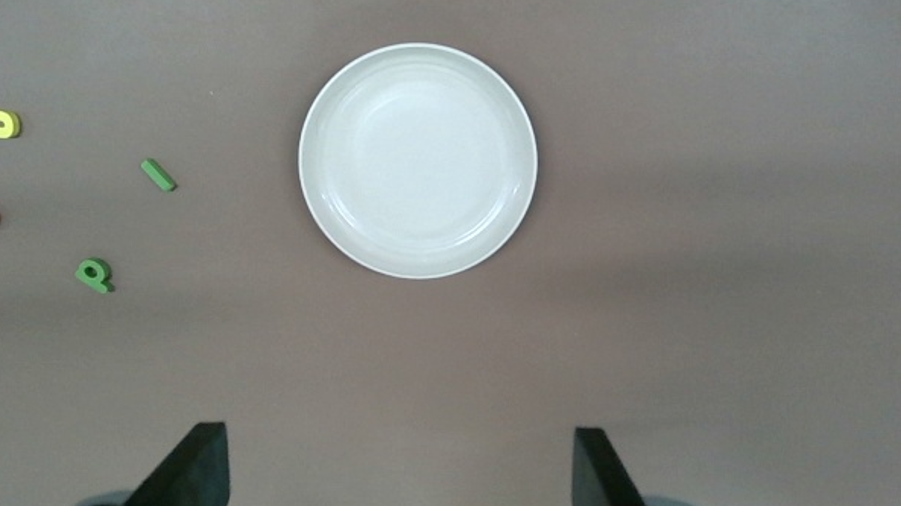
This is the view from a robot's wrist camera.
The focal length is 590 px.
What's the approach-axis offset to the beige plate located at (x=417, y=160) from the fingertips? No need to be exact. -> Roughly 14 in
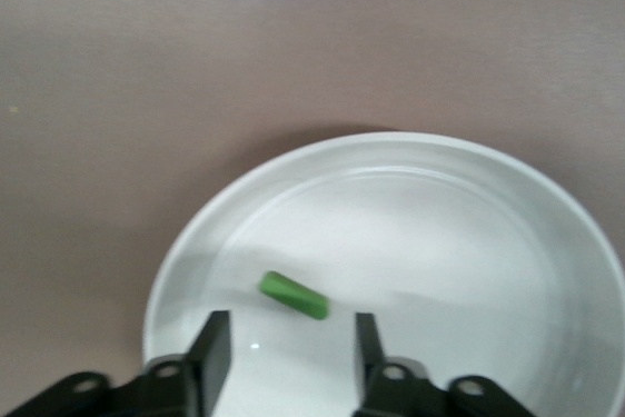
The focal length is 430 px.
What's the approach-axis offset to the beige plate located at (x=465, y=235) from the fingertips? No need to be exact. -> Roughly 1 in
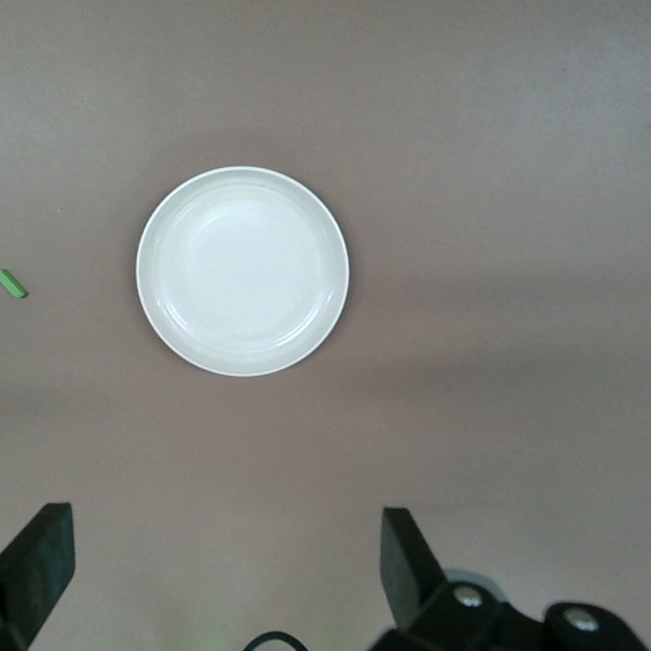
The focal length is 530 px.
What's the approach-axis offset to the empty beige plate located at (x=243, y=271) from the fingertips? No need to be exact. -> Roughly 14 in
